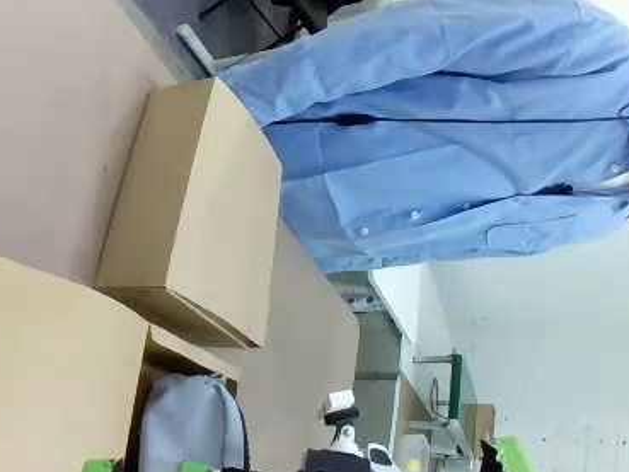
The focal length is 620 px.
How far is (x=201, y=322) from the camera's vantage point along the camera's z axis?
610 millimetres

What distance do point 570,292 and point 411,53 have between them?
2922 mm

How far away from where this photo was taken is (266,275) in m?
0.70

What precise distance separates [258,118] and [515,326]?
10.315 feet

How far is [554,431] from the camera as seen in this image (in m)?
3.19

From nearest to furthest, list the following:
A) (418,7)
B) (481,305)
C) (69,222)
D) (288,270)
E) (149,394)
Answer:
(69,222) → (149,394) → (418,7) → (288,270) → (481,305)

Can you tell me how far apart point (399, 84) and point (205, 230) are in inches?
16.88

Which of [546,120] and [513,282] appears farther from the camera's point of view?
[513,282]

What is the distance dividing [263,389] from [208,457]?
339 mm

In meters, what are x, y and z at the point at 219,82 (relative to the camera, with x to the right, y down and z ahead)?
(-0.099, -0.164, 0.636)

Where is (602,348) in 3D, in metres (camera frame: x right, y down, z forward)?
(1.731, 0.629, 3.385)

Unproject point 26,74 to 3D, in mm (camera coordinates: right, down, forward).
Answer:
(-251, -150, 497)

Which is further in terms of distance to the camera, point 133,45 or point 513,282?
point 513,282

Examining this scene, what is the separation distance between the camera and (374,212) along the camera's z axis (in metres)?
0.98

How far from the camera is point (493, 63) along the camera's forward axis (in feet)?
2.69

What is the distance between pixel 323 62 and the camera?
0.83m

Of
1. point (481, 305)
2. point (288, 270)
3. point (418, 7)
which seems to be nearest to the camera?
point (418, 7)

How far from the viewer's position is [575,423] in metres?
3.18

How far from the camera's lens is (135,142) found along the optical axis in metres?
0.64

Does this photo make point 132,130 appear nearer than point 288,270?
Yes

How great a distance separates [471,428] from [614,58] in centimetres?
190.4

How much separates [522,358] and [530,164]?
2910 mm

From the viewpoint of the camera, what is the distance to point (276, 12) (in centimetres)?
272.5
